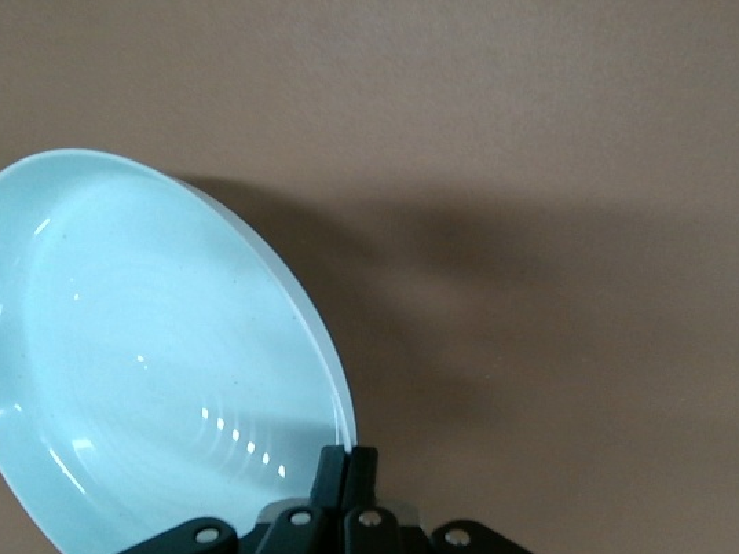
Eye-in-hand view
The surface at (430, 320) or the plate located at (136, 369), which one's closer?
The plate located at (136, 369).

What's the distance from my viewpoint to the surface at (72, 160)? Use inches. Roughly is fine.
7 inches.

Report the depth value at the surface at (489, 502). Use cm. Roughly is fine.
26 centimetres.

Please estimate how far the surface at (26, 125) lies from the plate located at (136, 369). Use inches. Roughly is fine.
5 inches.

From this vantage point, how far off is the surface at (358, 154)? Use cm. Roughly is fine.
23 centimetres.

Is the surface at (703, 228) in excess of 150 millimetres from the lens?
Yep.

